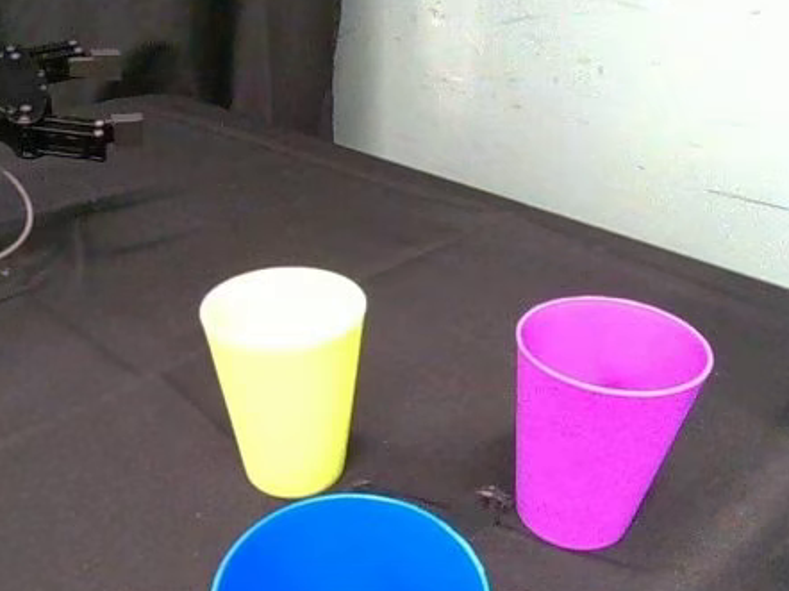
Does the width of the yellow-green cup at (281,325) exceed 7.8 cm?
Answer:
nope
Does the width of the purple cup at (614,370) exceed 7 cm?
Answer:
nope
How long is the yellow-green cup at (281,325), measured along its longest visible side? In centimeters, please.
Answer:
9.6 cm
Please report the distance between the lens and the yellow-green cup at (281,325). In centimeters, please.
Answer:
30.2 cm
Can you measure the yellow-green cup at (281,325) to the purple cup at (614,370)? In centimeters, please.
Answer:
13.7 cm
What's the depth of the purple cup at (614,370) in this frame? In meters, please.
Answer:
0.279 m
